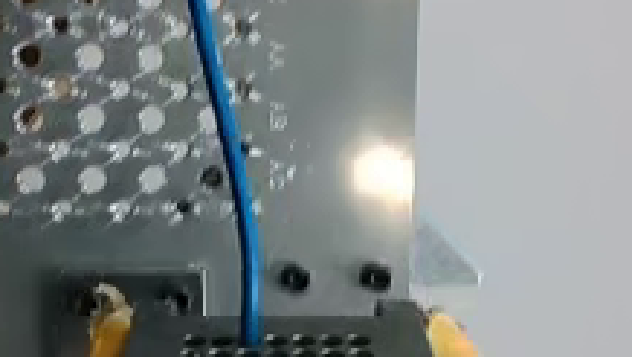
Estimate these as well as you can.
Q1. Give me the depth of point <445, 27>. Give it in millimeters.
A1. 315 millimeters

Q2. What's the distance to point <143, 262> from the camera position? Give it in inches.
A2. 11.6 inches

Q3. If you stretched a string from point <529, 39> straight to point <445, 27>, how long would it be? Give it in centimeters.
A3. 3.1 centimeters

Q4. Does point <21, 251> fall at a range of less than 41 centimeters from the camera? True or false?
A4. true

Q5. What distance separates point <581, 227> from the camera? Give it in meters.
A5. 0.338 meters

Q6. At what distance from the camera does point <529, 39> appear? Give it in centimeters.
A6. 32.0 centimeters

